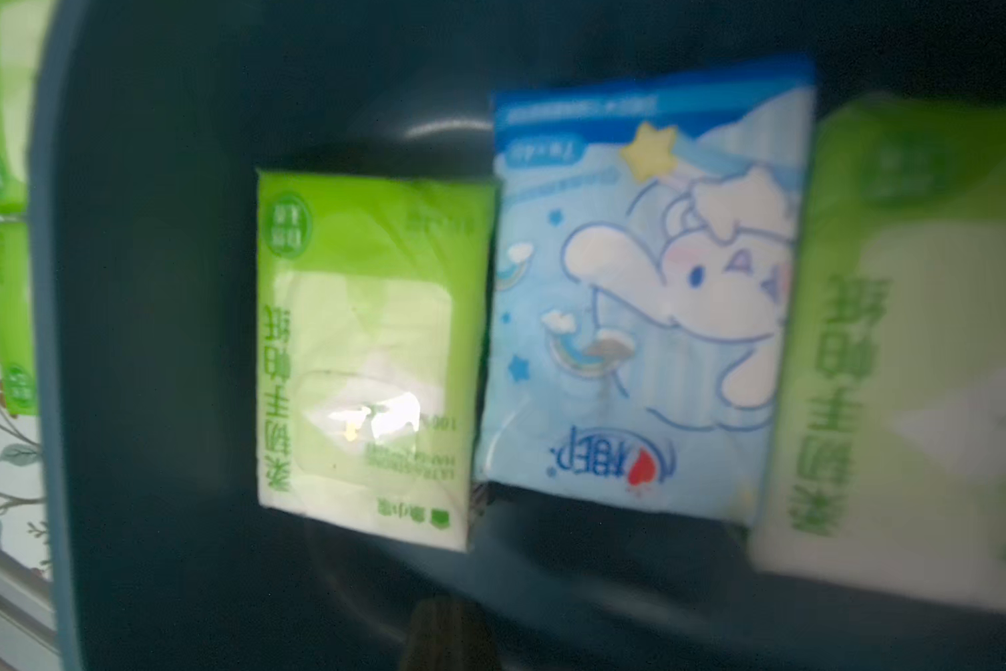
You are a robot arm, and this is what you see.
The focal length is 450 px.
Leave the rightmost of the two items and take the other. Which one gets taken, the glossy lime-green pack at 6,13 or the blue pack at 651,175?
the glossy lime-green pack
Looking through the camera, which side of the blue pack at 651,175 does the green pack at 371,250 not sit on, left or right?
right
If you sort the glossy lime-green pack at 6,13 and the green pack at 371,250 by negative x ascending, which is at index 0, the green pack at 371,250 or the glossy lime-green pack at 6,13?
the green pack
